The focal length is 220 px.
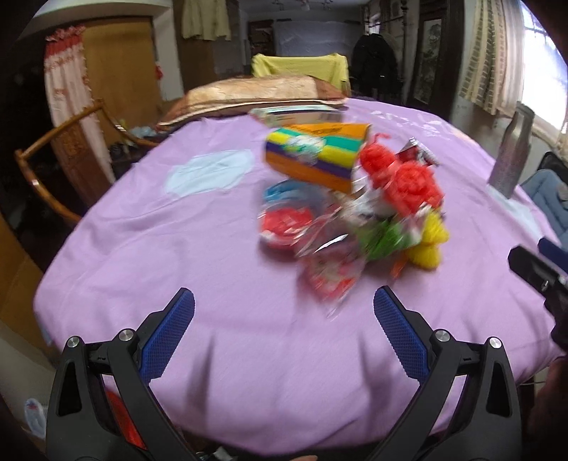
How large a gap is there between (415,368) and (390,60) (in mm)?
2634

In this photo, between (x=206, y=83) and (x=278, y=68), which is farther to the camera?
(x=206, y=83)

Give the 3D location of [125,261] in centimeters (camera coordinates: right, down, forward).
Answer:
(-18.1, 3.9, 19.7)

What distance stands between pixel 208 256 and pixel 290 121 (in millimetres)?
169

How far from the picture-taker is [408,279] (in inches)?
6.86

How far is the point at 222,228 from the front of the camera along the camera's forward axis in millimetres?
236

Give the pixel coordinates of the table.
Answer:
[149, 227]

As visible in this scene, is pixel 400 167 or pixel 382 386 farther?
pixel 400 167

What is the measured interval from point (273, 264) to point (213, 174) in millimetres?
199

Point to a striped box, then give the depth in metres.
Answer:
(315, 156), 0.172 metres

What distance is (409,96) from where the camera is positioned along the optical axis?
5.401 feet

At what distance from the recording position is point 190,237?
0.227 meters

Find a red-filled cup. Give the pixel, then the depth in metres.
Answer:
(284,227), 0.195 metres

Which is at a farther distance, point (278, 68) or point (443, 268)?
point (278, 68)

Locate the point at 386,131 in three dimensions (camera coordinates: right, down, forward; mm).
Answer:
(250, -237, 460)

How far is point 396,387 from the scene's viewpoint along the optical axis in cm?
9.9

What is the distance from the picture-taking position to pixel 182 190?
11.62 inches

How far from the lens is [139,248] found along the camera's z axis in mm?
213

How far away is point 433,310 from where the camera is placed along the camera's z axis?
144 millimetres

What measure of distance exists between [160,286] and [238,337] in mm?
94
